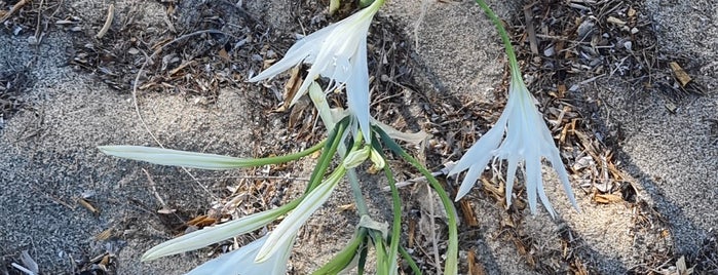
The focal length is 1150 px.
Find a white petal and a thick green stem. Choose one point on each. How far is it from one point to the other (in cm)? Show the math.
White petal: pixel (360, 90), depth ≈ 63.3 cm
Thick green stem: pixel (327, 155), depth ≈ 66.4 cm
Difference across the image ≈ 4.1 cm
Depth difference = 66.4 − 63.3 = 3.1 cm
Total distance = √(difference across the image² + depth difference²) = √(4.1² + 3.1²) = 5.1 cm
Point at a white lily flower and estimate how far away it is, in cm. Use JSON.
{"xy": [213, 234], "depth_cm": 61.1}
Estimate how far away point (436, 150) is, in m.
0.827
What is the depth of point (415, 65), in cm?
84.1
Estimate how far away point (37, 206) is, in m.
0.809
